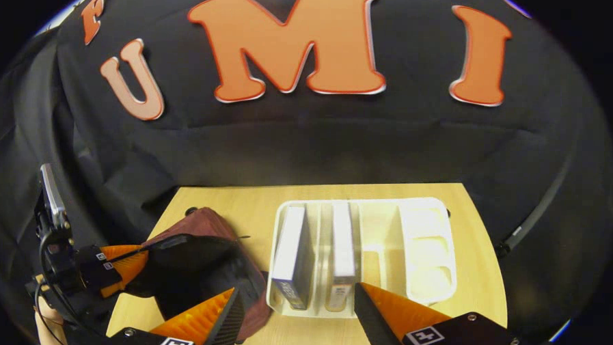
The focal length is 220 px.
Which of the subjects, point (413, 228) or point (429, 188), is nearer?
point (413, 228)

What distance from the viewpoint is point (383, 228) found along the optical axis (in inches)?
19.61

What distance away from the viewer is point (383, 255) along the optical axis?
49.9 cm

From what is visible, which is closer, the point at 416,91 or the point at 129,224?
the point at 416,91

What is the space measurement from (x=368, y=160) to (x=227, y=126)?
1.303 feet

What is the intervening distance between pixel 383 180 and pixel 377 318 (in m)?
0.64

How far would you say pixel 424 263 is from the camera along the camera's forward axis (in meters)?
0.34

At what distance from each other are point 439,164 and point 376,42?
459 mm

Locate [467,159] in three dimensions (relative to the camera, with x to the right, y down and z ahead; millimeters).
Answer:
(518, -64, 570)

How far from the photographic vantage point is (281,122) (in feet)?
1.70

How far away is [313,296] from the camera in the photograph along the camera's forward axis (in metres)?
0.43

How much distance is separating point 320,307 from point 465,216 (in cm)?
55.3

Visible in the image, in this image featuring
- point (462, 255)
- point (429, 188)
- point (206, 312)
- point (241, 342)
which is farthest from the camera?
point (429, 188)

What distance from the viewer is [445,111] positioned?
1.461ft

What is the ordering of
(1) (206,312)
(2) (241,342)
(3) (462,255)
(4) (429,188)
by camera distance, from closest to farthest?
(1) (206,312) → (2) (241,342) → (3) (462,255) → (4) (429,188)

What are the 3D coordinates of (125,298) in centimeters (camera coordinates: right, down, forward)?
(-55.3, 42.1, 39.0)

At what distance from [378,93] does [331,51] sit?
0.14 metres

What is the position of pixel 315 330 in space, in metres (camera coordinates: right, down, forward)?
(0.028, 0.388, 0.367)

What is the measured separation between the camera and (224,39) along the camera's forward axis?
0.34m

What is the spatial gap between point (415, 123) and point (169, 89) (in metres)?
0.60

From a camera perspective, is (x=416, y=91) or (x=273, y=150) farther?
(x=273, y=150)

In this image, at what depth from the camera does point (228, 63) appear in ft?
1.27

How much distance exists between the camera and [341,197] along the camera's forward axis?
0.70 meters
